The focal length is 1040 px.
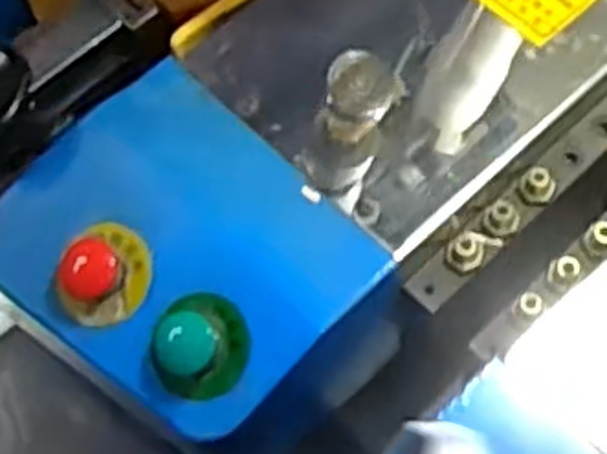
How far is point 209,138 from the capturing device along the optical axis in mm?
620

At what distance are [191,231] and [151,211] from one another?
0.099 feet

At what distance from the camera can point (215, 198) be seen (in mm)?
608

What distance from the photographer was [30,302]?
0.625 meters

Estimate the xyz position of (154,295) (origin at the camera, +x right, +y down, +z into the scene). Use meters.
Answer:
(-0.083, 0.039, 0.595)

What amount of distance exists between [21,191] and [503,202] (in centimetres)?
28.6

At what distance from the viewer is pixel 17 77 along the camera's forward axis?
621mm

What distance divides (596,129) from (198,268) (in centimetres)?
25.6

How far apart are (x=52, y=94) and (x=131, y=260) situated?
6.15 inches

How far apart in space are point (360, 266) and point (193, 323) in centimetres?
9.5

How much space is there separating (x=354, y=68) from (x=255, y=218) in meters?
0.186

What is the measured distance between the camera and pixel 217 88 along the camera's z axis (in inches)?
24.91

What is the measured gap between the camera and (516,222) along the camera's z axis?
0.604 metres

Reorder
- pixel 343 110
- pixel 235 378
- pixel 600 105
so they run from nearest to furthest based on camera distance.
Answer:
1. pixel 235 378
2. pixel 600 105
3. pixel 343 110

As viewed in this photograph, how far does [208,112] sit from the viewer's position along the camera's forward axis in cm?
62.5

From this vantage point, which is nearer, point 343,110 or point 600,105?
point 600,105

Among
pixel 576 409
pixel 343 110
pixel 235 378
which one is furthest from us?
pixel 343 110

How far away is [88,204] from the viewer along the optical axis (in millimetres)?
631

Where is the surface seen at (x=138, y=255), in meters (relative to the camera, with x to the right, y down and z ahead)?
(-0.093, 0.017, 0.603)

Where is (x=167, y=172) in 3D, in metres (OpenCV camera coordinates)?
(-0.078, -0.031, 0.621)

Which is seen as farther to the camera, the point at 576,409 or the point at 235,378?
the point at 235,378

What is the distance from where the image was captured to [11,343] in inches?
33.44

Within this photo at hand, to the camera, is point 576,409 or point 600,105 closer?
point 576,409
